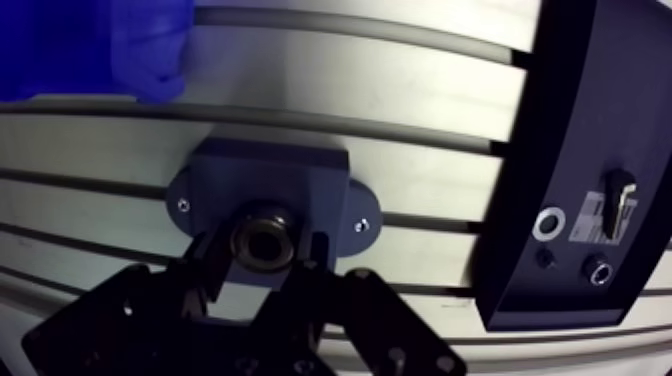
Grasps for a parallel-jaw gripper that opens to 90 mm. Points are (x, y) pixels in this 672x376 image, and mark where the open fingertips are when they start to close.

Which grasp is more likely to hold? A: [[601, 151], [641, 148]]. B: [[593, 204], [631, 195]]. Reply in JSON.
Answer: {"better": "B", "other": "misses"}

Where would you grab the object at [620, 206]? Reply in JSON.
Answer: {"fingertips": [[593, 208], [632, 201]]}

